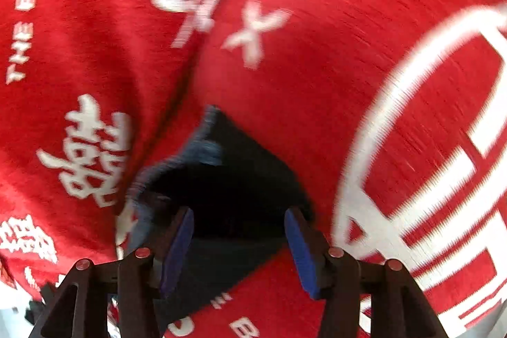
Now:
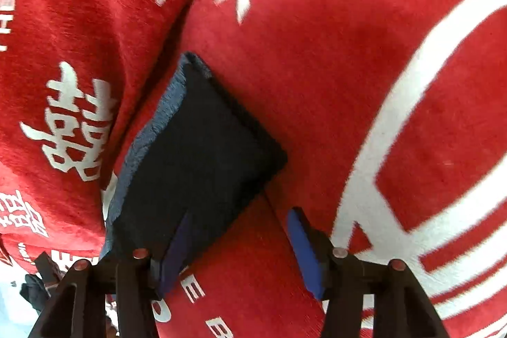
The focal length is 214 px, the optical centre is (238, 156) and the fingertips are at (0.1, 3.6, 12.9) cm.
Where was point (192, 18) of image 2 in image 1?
[205, 61]
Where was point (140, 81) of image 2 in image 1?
[158, 116]
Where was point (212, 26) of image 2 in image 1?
[225, 70]
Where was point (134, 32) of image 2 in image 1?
[153, 71]
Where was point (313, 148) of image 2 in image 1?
[314, 161]
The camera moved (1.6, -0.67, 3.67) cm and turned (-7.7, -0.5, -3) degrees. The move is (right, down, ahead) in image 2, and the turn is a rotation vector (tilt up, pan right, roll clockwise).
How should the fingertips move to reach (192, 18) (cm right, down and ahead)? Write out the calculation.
In image 1: (205, 61)
Lens distortion: too large to triangulate
Estimated depth ≈ 18.1 cm
Right of the camera ≈ -4.7 cm
Down from the camera ≈ -14.2 cm
Offset = (right, down, depth) - fingertips = (-4.7, -14.2, 18.1) - (0.1, 3.6, 12.9) = (-4.8, -17.8, 5.2) cm
Between the fingers? no
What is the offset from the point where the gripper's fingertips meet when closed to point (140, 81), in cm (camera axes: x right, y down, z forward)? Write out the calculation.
In image 1: (158, 116)
Lens distortion: too large to triangulate
Estimated depth ≈ 22.3 cm
Right of the camera ≈ -11.6 cm
Down from the camera ≈ -9.0 cm
Offset = (right, down, depth) - fingertips = (-11.6, -9.0, 22.3) - (0.1, 3.6, 12.9) = (-11.7, -12.6, 9.4) cm
Between the fingers? no
